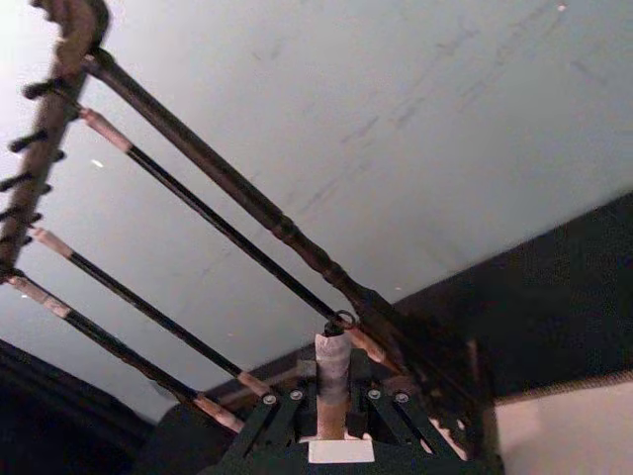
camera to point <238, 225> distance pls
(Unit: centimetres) 45.5 centimetres
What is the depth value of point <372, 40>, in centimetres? 29.4 centimetres
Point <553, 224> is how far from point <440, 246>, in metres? 0.103 metres
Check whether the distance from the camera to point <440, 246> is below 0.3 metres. nope
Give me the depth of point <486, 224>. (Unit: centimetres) 36.9 centimetres
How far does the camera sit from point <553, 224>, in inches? 13.8 inches
